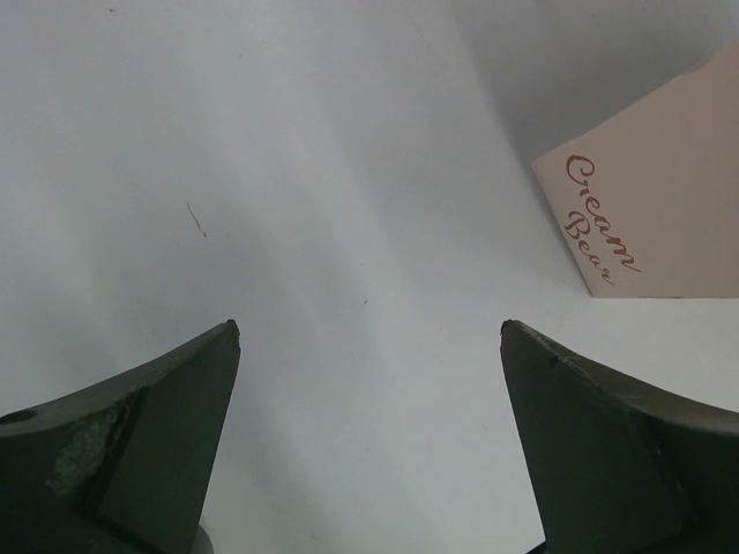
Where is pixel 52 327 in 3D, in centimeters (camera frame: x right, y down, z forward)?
(-19.7, 2.9, 27.4)

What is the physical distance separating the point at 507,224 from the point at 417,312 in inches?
3.62

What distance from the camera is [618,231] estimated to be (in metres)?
0.269

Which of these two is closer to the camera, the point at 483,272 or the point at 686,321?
the point at 483,272

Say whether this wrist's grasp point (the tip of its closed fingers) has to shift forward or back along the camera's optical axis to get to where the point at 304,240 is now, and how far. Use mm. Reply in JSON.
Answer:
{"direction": "forward", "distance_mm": 151}

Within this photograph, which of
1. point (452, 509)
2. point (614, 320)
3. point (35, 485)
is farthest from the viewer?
point (614, 320)

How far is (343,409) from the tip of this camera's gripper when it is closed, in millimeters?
168

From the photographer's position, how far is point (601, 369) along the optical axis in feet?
0.335

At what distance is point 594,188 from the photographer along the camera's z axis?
0.884ft

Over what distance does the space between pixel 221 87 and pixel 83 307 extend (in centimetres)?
16.6

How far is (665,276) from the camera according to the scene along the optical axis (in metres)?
0.256

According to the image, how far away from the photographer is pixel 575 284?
0.333 metres

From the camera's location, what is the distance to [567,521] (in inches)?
3.95

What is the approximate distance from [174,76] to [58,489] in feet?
0.953

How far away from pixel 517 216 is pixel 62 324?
1.014 feet

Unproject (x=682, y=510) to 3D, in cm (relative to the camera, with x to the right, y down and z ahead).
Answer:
(4.4, 3.3, 6.4)

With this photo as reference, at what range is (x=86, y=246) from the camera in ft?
0.914

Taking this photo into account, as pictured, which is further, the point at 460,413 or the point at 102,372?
the point at 460,413

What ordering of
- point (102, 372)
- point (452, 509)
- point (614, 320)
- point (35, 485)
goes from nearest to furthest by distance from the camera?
1. point (35, 485)
2. point (102, 372)
3. point (452, 509)
4. point (614, 320)

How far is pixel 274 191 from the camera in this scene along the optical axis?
0.299 metres

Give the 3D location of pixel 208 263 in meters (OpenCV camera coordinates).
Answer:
(-0.106, -0.011, 0.290)

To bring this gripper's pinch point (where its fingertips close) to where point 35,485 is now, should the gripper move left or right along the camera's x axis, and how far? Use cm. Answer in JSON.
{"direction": "left", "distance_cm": 4.4}

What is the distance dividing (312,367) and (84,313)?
145mm

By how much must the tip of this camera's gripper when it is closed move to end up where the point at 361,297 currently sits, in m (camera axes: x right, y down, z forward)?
(-0.006, -0.006, 0.156)

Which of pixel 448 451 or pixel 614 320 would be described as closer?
pixel 448 451

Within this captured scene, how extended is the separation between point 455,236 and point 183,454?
0.246m

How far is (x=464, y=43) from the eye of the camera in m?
0.325
